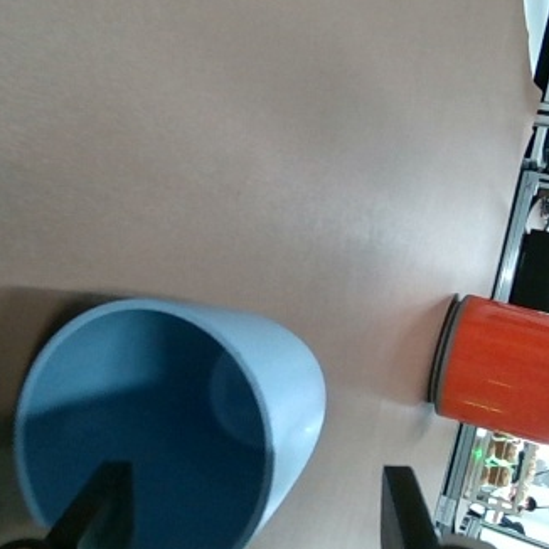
For the fingers to line up with the cup @ (165, 440), the hand should shift 3.9 centimetres to the left.
The forward offset of the cup @ (165, 440) from the gripper's fingertips along the tool axis is 7.6 centimetres.
